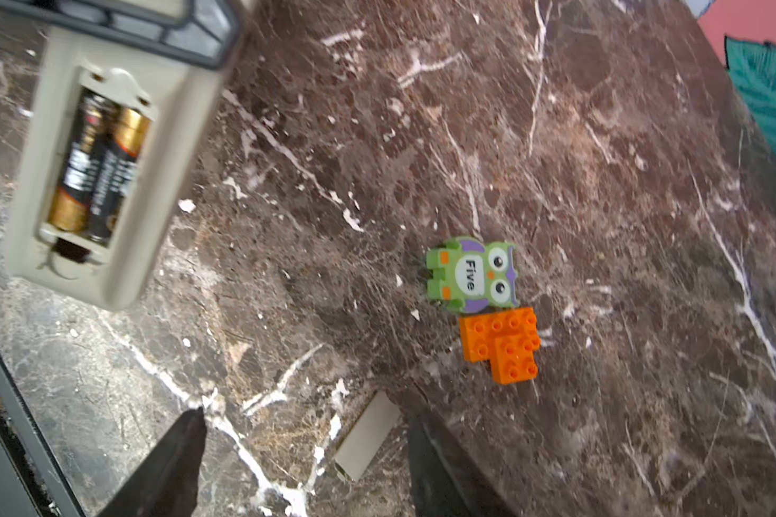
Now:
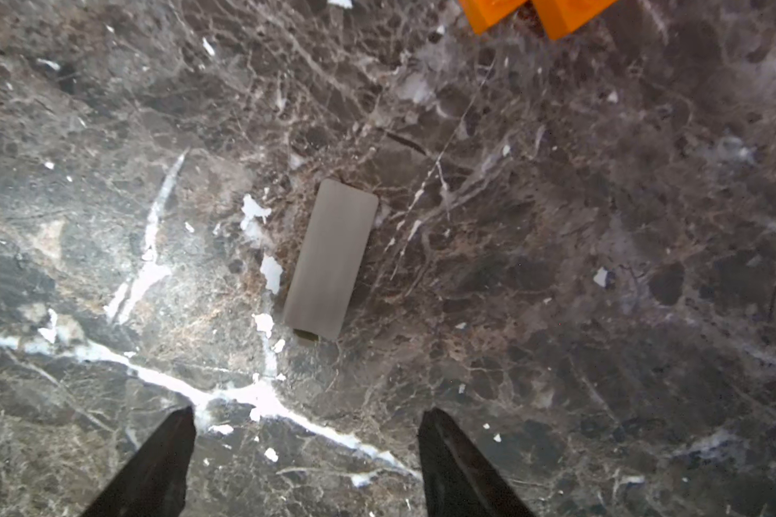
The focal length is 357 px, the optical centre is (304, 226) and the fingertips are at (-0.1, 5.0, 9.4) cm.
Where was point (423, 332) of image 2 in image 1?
[395, 500]
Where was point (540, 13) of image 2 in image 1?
[492, 368]
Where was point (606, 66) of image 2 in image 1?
[512, 401]
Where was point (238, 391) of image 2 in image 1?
[286, 490]
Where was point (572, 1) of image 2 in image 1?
[504, 372]
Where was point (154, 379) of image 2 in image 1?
[245, 458]
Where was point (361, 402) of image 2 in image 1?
out of view
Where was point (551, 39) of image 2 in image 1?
[493, 381]
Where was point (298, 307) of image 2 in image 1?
[345, 453]
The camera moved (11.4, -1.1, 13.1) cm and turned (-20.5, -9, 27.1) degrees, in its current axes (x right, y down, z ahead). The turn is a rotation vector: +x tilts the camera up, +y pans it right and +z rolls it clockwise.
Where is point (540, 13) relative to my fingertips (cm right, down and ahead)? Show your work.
In image 1: (492, 368)
Lens distortion: small, but non-square pixels can throw off triangulation
Depth ≈ 12.1 cm
Right of the camera ≈ 8.1 cm
Down from the camera ≈ -6.8 cm
From the fingertips = (right, down, depth) − fingertips = (8.1, -6.8, 12.1) − (-0.1, 5.0, 9.4) = (8.2, -11.8, 2.7) cm
Between the fingers? no
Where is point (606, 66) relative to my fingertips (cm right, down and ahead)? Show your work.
In image 1: (512, 401)
Lens distortion: small, but non-square pixels can throw off triangulation
Depth ≈ 13.6 cm
Right of the camera ≈ 11.6 cm
Down from the camera ≈ -5.8 cm
From the fingertips = (right, down, depth) − fingertips = (11.6, -5.8, 13.6) − (-0.1, 5.0, 9.4) = (11.7, -10.8, 4.2) cm
Between the fingers? no
